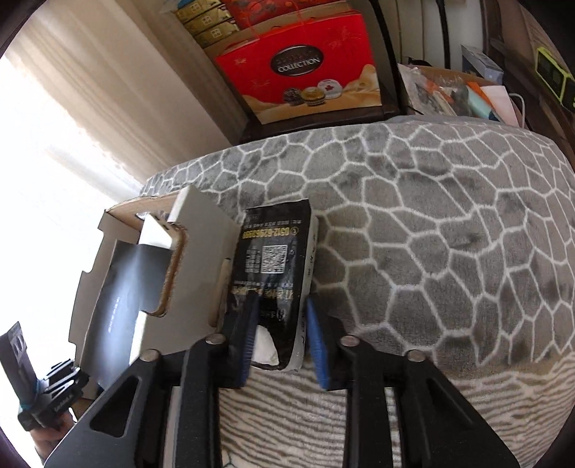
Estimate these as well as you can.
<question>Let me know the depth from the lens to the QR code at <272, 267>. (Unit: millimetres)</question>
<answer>That's 125 mm.</answer>
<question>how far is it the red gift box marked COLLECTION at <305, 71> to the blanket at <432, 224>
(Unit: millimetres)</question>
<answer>Approximately 444 mm.</answer>
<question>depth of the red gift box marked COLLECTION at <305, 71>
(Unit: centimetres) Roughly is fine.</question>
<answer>The camera is 39 cm from the red gift box marked COLLECTION at <305, 71>.</answer>
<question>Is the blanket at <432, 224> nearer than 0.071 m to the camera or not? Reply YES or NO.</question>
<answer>NO</answer>
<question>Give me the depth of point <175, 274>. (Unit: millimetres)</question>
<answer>It's roughly 115 mm from the lens.</answer>
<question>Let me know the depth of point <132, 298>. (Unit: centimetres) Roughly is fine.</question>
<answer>I'd estimate 14 cm.</answer>
